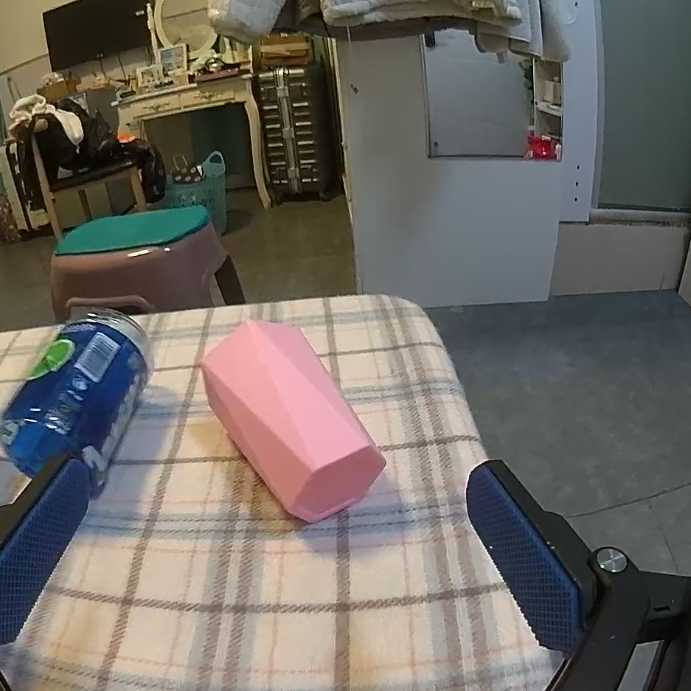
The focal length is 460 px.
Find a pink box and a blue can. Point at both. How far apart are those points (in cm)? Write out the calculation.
Pink box: pixel (273, 397), depth ≈ 21.1 cm
Blue can: pixel (77, 400), depth ≈ 22.4 cm
Gap across the image ≈ 10.5 cm
Depth gap = 22.4 − 21.1 = 1.3 cm
Straight-line distance = √(gap across the image² + depth gap²) = √(10.5² + 1.3²) = 10.6 cm
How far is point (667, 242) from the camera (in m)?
1.092
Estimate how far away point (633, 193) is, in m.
1.069
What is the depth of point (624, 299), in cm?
118.9
